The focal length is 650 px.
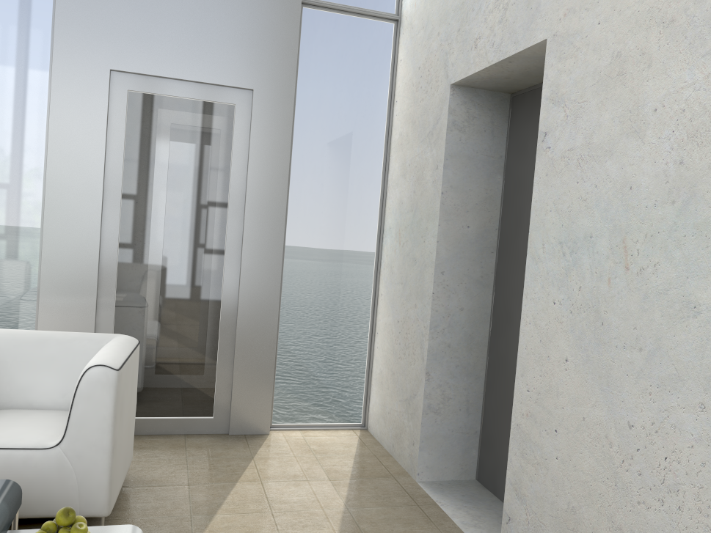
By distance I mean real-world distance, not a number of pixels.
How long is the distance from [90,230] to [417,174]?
1.88 meters

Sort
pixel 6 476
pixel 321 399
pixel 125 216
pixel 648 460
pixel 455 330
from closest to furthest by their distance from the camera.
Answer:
pixel 648 460 < pixel 6 476 < pixel 455 330 < pixel 125 216 < pixel 321 399

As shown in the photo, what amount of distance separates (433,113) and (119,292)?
2066mm

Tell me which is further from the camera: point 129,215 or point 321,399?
point 321,399

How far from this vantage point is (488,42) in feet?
9.76

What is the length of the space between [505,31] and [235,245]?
1.99 meters

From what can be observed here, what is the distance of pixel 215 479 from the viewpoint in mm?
3284

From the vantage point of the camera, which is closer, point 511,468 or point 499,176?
point 511,468

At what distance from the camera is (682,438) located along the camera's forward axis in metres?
1.73

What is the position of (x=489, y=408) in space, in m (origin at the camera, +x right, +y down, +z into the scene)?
(0.71, 0.76, 3.47)

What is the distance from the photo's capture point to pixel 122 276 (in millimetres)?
3793

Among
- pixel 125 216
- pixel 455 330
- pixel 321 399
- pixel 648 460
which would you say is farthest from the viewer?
pixel 321 399

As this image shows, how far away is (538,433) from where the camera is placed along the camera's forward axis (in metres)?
2.39

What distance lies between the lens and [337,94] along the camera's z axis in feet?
13.6

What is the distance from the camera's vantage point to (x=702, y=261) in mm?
1702

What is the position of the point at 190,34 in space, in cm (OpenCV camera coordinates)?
(-95, -134, 377)

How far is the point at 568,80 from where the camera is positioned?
7.70 feet

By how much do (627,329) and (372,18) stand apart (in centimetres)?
293

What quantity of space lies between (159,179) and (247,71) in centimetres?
83

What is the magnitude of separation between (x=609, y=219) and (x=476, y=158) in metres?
1.43

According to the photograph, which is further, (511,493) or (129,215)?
(129,215)

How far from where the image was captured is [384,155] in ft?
14.0

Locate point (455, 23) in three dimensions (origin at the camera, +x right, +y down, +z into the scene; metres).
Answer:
(0.51, -1.26, 3.35)
